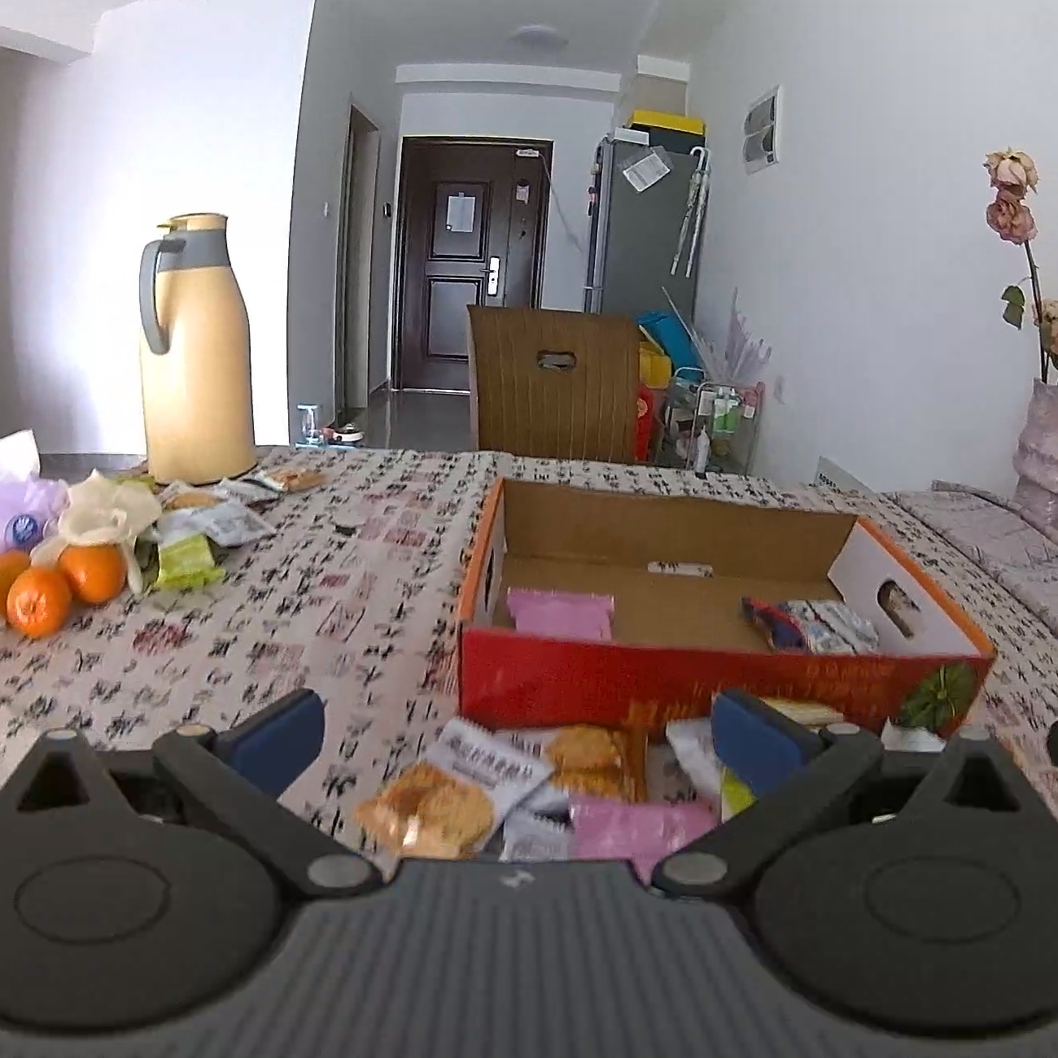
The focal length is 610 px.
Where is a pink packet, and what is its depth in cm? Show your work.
Location: (560, 613)
Edge pixels: (507, 611), (613, 619)
Apparent span = √((613 − 507)² + (619 − 611)²) = 106 px
True span ≈ 7.1 cm
Depth = focal length × true span ÷ apparent span = 610 × 7.1 ÷ 106 = 40.9 cm
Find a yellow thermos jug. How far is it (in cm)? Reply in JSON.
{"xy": [194, 359], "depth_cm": 57.4}
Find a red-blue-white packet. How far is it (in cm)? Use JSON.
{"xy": [816, 623], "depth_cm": 38.1}
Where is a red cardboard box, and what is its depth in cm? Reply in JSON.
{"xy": [694, 684], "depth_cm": 29.5}
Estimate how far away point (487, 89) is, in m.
3.685
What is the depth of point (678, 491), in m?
0.725
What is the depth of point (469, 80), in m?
3.528
